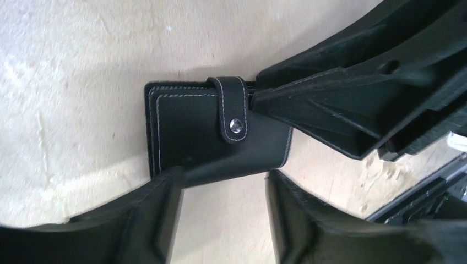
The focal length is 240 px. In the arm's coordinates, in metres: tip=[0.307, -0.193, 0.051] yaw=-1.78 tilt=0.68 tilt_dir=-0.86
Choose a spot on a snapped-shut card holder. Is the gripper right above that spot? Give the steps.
Snapped-shut card holder: pixel (209, 143)
Going straight down, the gripper lands at: (212, 159)
Gap right in the image ≈ -0.003 m
Gap up in the image ≈ 0.013 m
Image right, in the arm's axes = (cos(yaw), sin(yaw)) = (cos(-1.78), sin(-1.78)) = (-0.208, -0.978)
Image up, in the arm's axes = (-sin(yaw), cos(yaw)) = (0.978, -0.208)
Move = gap right × image right + gap up × image up = -0.003 × (-0.208, -0.978) + 0.013 × (0.978, -0.208) = (0.013, 0.000) m
New position = tip + move = (0.307, -0.193) + (0.013, 0.000) = (0.320, -0.193) m
Length of the move = √(0.013² + 0.000²) = 0.013 m
Lined up (within 0.02 m)? 0.013 < 0.02, so yes
